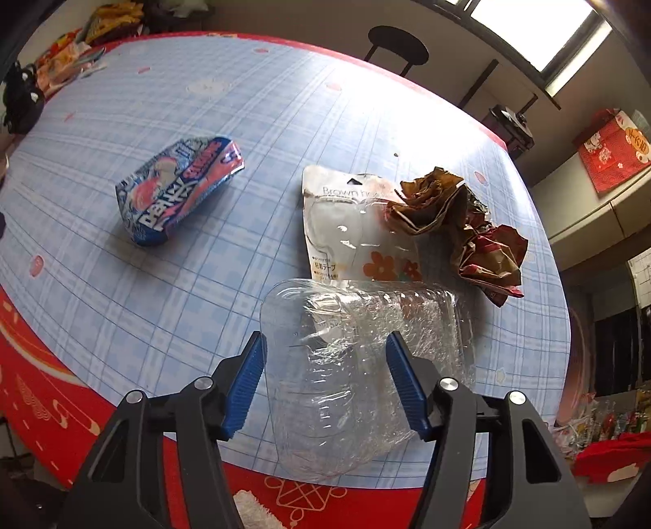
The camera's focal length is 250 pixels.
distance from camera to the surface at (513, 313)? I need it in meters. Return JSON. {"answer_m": 0.243}
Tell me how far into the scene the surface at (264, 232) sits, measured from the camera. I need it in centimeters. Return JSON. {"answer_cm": 20.2}
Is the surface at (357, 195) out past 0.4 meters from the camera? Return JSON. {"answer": false}
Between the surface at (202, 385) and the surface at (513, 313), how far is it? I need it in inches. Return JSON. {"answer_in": 12.9}
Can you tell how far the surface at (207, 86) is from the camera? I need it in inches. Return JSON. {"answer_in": 10.0}
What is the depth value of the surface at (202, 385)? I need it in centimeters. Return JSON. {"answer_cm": 6.9}
